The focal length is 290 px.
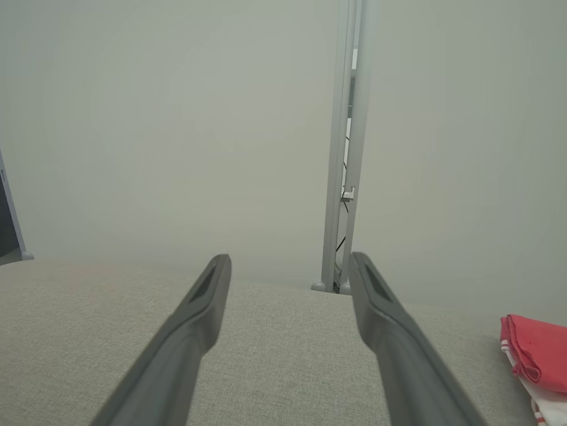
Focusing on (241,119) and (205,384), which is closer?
(205,384)

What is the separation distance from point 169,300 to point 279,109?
0.48 m

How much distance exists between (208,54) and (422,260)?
0.70m

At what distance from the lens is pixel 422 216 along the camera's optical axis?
68.0 cm

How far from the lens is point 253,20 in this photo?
26.35 inches

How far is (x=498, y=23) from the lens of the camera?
1.882ft

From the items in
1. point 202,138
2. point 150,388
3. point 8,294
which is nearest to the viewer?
point 150,388

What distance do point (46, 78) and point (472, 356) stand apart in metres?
1.10

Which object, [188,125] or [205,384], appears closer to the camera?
[205,384]

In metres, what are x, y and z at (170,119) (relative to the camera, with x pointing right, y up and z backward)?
(-0.283, 0.233, -0.751)

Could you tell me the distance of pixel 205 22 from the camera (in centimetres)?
68.9

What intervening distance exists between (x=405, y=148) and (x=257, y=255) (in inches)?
17.46

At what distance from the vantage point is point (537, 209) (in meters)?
0.62

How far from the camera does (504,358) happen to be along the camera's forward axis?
32.1 centimetres

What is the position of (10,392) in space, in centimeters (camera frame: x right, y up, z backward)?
(-26.4, -17.2, -25.9)

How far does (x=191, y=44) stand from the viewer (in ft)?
2.31

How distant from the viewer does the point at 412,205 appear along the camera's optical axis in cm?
67.9

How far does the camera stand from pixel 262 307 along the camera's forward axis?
16.30 inches

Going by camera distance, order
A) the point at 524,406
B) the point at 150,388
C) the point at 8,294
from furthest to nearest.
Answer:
the point at 8,294, the point at 524,406, the point at 150,388

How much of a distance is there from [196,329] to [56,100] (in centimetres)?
98.7

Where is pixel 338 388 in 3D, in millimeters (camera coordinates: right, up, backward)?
(53, -170, -271)

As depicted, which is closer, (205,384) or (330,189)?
(205,384)

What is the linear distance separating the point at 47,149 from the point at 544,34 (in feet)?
3.99
